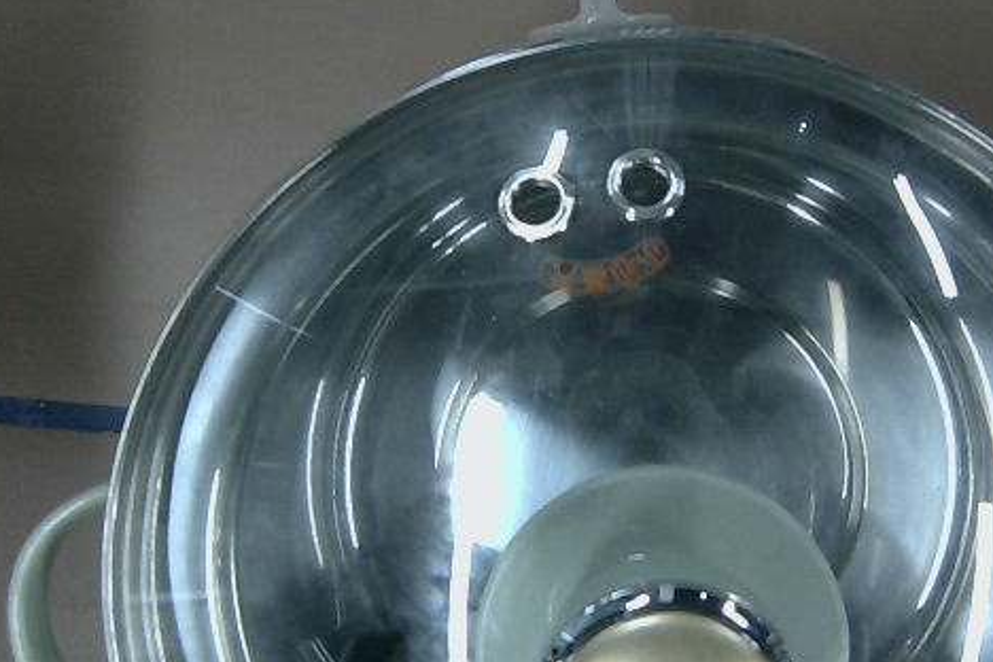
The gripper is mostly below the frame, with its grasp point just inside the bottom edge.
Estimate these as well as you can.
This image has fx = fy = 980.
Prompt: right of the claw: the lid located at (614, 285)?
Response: no

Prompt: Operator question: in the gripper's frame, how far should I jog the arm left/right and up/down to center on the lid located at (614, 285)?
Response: You'd move 1.5 cm to the left and 5.1 cm up.

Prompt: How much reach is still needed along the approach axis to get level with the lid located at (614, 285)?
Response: About 10.9 cm, forward only.

